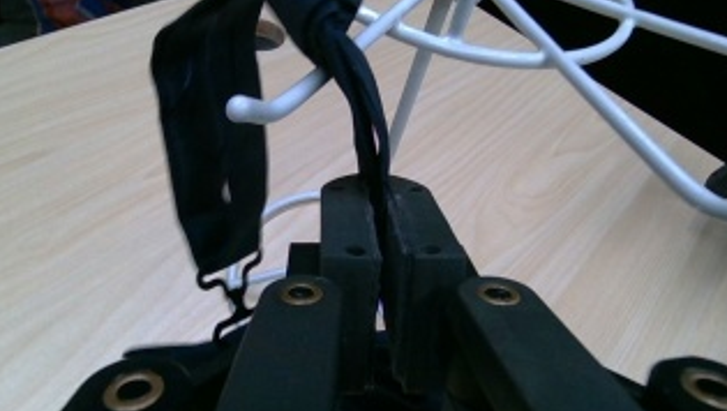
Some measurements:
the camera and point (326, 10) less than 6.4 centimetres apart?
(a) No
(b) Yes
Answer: (a) No
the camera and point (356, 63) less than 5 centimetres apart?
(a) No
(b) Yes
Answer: (a) No
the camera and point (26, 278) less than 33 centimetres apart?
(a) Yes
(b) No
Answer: (a) Yes
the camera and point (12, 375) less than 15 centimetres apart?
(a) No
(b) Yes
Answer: (a) No
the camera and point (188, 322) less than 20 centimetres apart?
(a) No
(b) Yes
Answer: (a) No
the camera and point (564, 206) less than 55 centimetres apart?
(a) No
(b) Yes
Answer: (b) Yes
